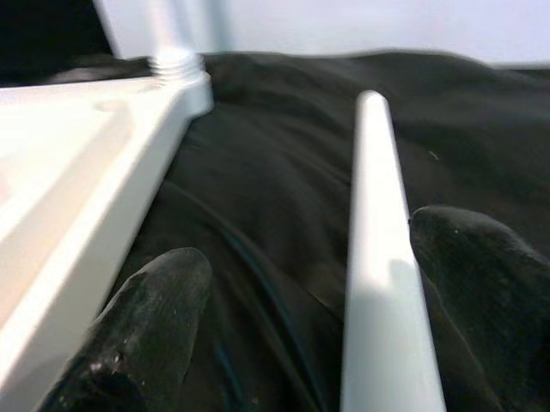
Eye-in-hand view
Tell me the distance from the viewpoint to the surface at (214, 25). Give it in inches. Roughly 16.0 in from the viewpoint.
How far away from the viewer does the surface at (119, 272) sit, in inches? Maybe 7.5 in.
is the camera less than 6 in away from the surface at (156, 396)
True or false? true
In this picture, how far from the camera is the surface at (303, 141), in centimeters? 30.9 cm.
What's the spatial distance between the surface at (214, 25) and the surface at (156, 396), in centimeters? They're about 42.4 cm apart.
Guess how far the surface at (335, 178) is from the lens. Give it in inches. Roughly 10.0 in.
